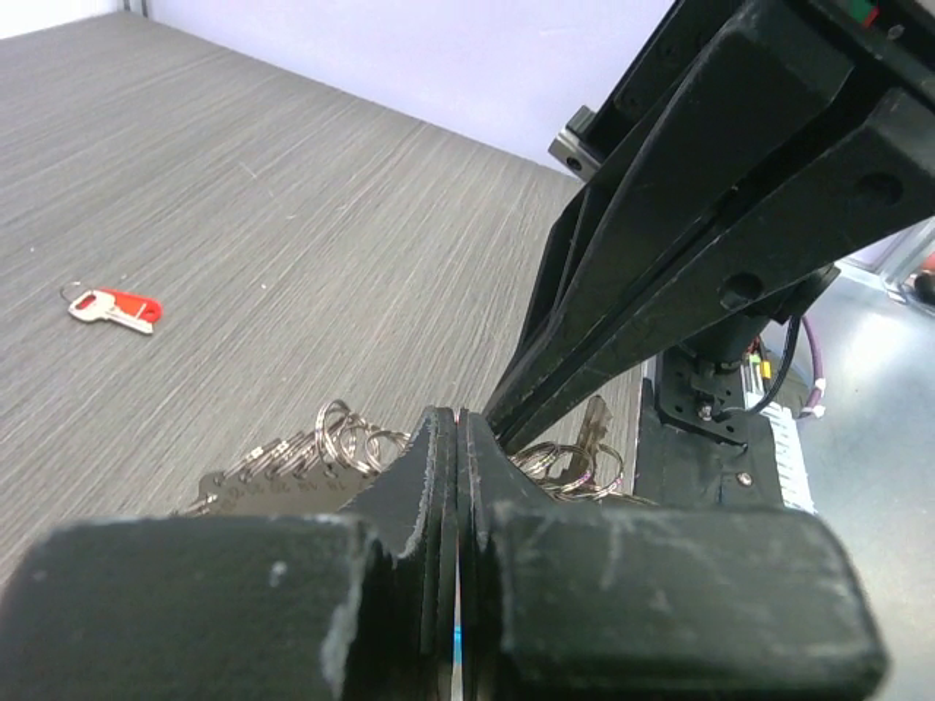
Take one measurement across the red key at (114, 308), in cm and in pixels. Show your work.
Actual span ~ 5.3 cm
Opposite edges: (74, 300), (159, 318)
Span in the image = sqrt((159 - 74)**2 + (318 - 300)**2) = 87 px
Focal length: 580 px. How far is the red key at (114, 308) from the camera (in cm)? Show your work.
Depth = focal length * actual span / span in the image = 580 * 5.3 / 87 = 35.3 cm
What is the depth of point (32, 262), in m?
0.38
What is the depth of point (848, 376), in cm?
51.7
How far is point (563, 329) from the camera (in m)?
0.15
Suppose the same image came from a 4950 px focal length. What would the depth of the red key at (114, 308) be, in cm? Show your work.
Depth = focal length * actual span / span in the image = 4950 * 5.3 / 87 = 301.6 cm
